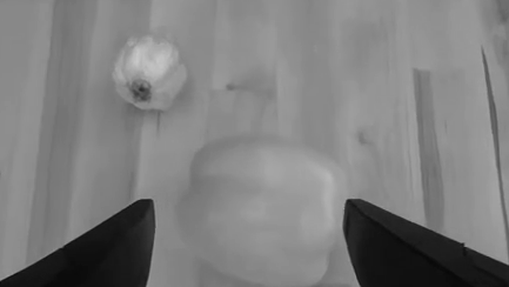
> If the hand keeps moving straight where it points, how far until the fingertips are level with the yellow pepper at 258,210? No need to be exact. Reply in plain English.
About 2 inches, forward only.
